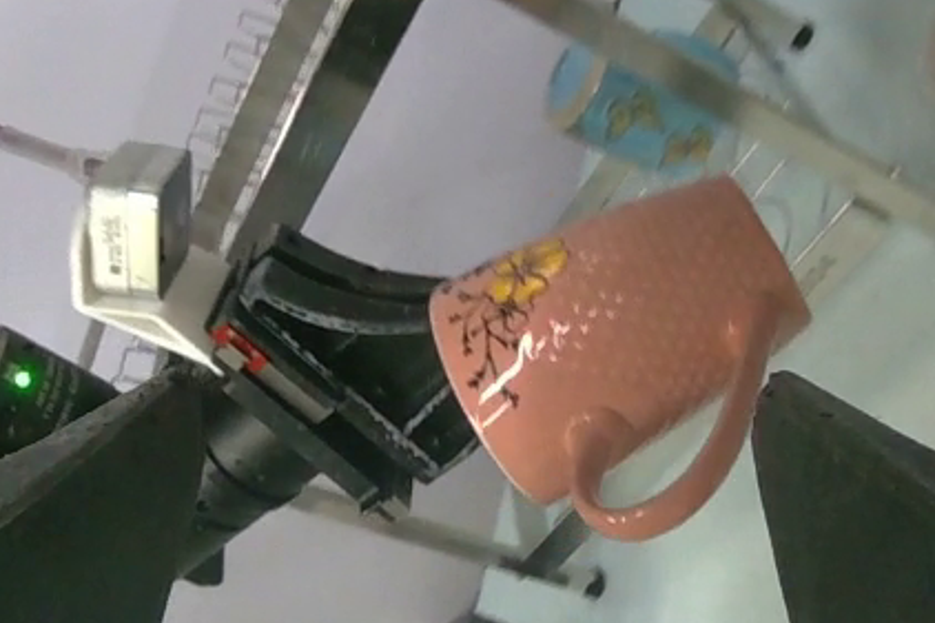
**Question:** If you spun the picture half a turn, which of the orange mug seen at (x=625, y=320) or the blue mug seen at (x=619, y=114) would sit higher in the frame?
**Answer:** The orange mug.

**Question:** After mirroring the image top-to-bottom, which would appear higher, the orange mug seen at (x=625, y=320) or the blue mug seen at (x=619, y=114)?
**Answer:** The orange mug.

